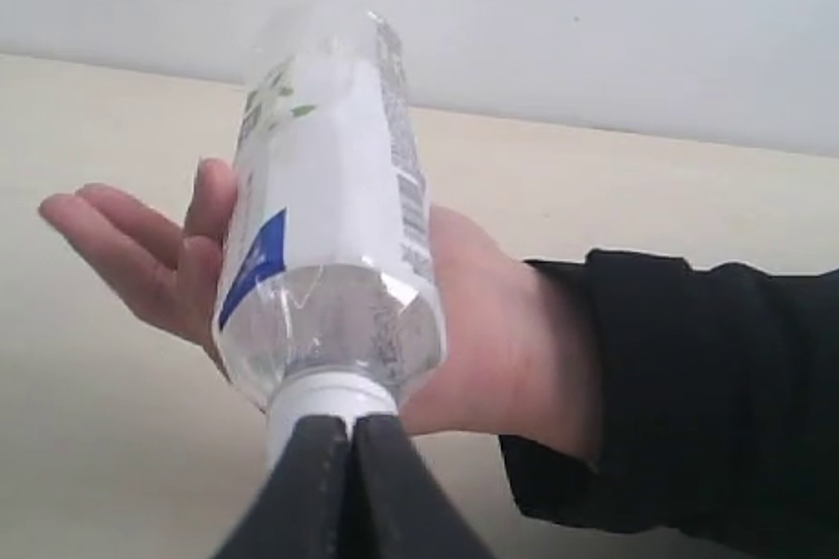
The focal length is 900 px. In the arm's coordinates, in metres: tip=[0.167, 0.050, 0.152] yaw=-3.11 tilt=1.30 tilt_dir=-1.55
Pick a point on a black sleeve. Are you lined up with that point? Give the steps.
Black sleeve: pixel (768, 400)
Where the gripper would land, going straight down: below the image
Offset right in the image ≈ 0.127 m
Offset up in the image ≈ 0.104 m
Image right, in the arm's axes = (cos(yaw), sin(yaw)) = (cos(-3.11), sin(-3.11)) = (-1.000, -0.032)
Image up, in the arm's axes = (-sin(yaw), cos(yaw)) = (0.032, -1.000)
Move = offset right × image right + offset up × image up = 0.127 × (-1.000, -0.032) + 0.104 × (0.032, -1.000) = (-0.124, -0.108) m
Target = tip + move = (0.167, 0.050) + (-0.124, -0.108) = (0.043, -0.058) m
Length of the move = √((-0.124)² + (-0.108)²) = 0.164 m
Lined up (within 0.02 m)? 0.164 ≥ 0.02, so no
